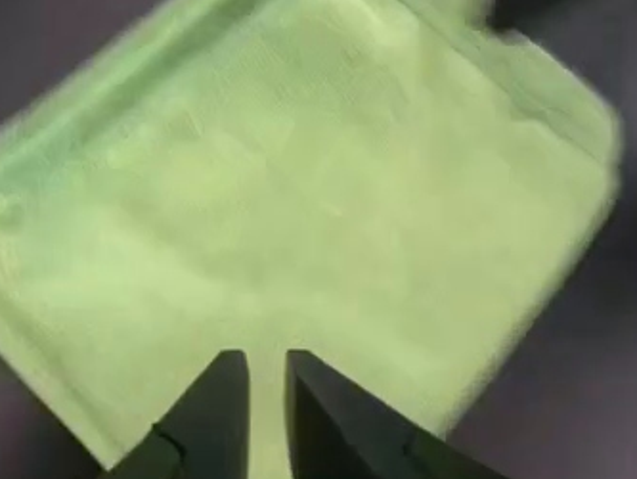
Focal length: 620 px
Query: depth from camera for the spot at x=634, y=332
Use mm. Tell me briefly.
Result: The spot at x=634, y=332 is at a depth of 242 millimeters.
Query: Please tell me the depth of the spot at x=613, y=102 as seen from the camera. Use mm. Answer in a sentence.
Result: As far as I can tell, the spot at x=613, y=102 is 270 millimeters from the camera.
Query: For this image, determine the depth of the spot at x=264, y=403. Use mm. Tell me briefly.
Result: The depth of the spot at x=264, y=403 is 183 millimeters.
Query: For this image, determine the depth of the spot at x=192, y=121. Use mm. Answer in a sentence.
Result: Measured from the camera, the spot at x=192, y=121 is 198 millimeters away.
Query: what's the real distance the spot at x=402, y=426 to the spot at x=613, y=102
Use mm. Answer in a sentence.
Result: The direct distance between the spot at x=402, y=426 and the spot at x=613, y=102 works out to 232 millimeters.
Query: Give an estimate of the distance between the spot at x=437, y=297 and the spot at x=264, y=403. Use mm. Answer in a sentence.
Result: Measured in 3D, the distance from the spot at x=437, y=297 to the spot at x=264, y=403 is 69 millimeters.
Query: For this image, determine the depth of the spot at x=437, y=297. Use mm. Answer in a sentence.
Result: The camera is separated from the spot at x=437, y=297 by 214 millimeters.
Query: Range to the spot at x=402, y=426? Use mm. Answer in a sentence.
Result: Seen from the camera, the spot at x=402, y=426 lies at a depth of 78 millimeters.
